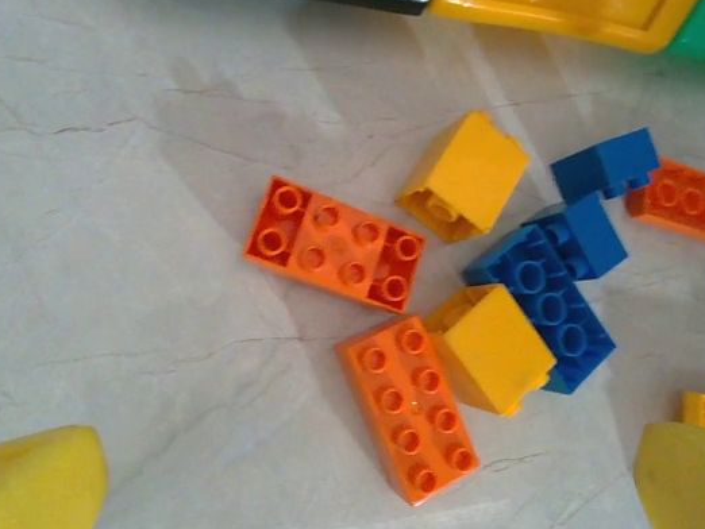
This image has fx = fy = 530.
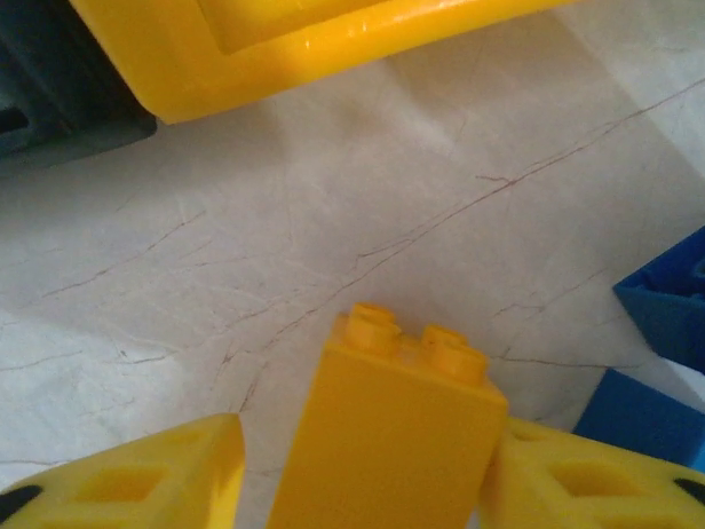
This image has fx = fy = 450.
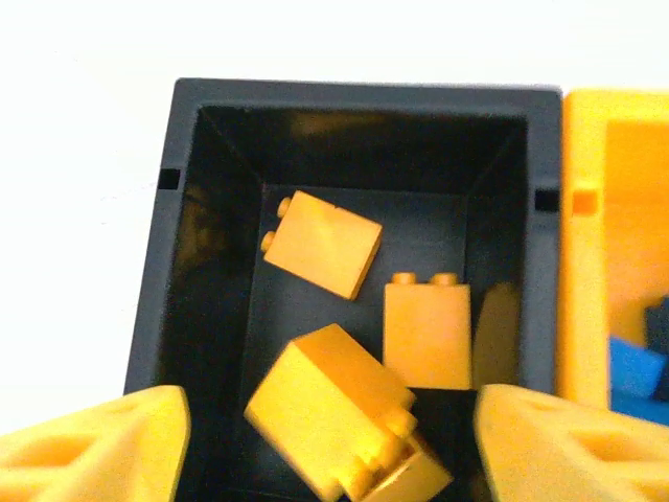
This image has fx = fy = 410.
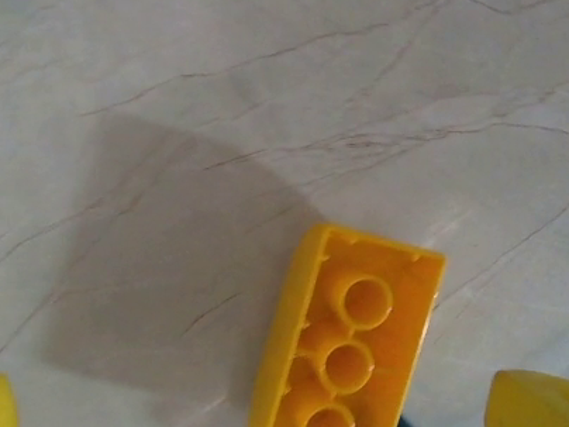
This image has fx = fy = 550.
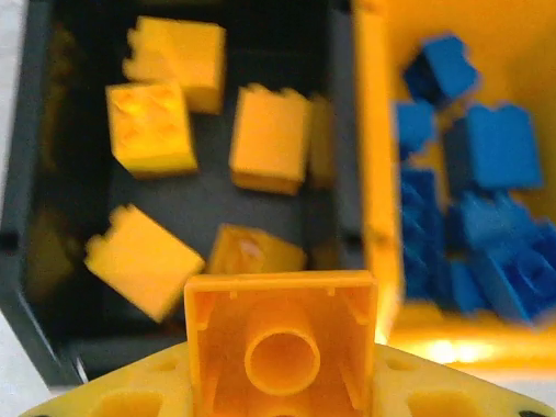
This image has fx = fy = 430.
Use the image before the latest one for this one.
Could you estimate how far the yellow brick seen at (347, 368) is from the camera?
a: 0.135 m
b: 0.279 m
a

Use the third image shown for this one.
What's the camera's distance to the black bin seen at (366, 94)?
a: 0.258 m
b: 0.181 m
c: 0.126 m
c

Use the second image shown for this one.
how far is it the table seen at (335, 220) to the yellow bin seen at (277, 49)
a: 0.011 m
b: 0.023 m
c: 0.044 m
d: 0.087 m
c

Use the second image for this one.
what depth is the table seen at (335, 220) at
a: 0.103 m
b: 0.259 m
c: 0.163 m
a

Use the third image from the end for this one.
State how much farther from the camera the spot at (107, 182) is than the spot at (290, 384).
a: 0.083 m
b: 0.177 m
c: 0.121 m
a

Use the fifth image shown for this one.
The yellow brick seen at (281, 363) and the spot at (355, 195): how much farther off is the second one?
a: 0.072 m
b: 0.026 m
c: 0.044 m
a

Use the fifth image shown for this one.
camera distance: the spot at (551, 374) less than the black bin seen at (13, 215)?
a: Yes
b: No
b

